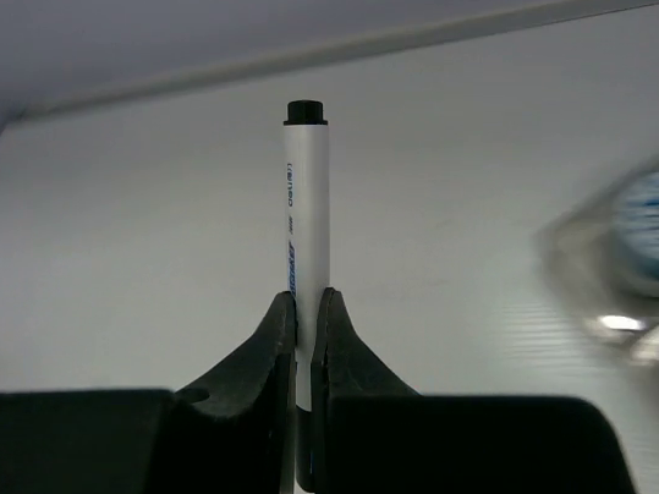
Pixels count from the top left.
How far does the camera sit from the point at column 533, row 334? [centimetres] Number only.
34.0
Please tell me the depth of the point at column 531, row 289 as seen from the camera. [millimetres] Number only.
351
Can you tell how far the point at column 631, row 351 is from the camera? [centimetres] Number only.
31.5
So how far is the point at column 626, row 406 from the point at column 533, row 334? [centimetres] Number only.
6.9
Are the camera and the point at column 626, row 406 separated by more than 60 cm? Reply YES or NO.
NO
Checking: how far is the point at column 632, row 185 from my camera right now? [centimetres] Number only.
35.1
